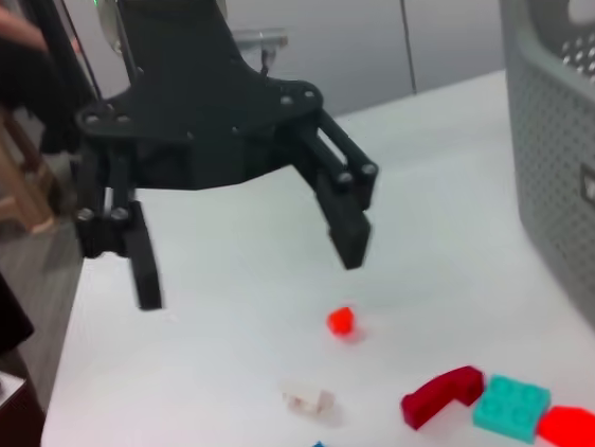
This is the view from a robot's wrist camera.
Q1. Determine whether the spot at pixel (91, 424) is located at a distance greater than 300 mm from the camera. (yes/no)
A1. yes

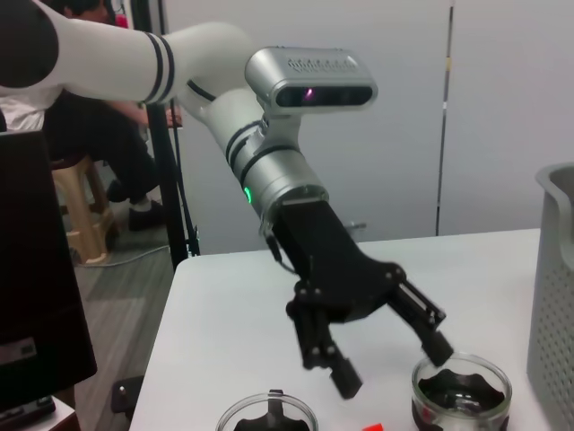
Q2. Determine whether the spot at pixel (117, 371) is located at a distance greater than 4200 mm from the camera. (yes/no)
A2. no

